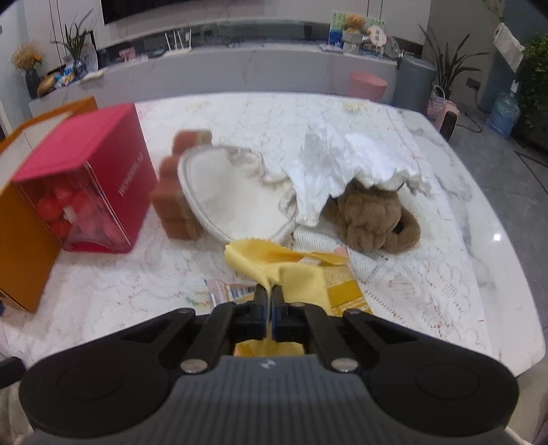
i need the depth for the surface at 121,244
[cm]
23.7 cm.

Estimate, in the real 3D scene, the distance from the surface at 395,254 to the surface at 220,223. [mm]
173 mm.

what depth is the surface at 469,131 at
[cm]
140.7 cm.

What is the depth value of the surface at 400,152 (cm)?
36.7 cm.

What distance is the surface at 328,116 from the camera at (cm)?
43.4 cm.

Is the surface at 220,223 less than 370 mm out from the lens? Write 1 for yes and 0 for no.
1

